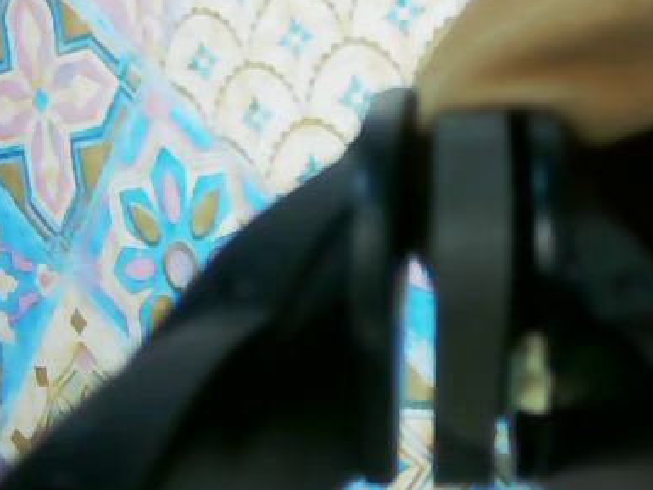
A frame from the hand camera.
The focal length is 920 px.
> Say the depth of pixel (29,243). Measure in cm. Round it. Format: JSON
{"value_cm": 38}
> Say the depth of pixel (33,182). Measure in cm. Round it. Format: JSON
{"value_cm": 37}
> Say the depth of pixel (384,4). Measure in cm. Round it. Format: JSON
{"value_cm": 26}
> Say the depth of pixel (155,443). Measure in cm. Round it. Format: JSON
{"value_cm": 7}
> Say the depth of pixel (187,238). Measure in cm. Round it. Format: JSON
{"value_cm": 33}
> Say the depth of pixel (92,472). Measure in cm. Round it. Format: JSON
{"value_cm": 7}
